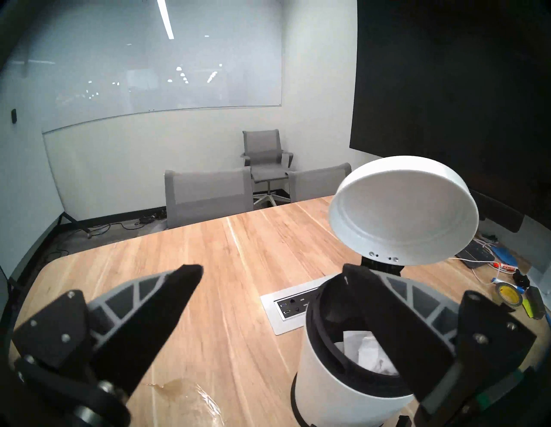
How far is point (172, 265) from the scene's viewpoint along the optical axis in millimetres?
655

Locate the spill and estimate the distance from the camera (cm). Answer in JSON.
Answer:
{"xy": [179, 384], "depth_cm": 34.4}

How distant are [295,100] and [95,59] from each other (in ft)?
7.111

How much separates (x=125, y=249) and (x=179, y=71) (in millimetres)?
2098

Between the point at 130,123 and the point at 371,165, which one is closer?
the point at 371,165

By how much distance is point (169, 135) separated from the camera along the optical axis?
7.274 feet

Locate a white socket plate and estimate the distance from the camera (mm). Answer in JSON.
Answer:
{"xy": [286, 307], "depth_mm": 516}

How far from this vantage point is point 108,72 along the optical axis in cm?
173.3

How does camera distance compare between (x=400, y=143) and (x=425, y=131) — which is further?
(x=400, y=143)

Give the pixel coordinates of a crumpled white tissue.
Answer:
[362, 352]

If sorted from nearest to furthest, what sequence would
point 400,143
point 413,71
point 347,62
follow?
1. point 413,71
2. point 400,143
3. point 347,62

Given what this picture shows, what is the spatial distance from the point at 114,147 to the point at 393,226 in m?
2.702

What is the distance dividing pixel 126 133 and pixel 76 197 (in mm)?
989

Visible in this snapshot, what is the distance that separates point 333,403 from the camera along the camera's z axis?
0.624 feet

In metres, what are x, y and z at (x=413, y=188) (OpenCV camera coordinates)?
(0.156, -0.026, 0.221)

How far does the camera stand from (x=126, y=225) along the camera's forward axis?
2343mm

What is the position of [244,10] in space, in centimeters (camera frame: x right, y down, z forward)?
(-32.2, -219.0, 191.9)

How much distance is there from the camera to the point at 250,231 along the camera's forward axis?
83.5 cm

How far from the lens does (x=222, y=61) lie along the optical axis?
2089 mm

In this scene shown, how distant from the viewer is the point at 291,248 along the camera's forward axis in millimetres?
739
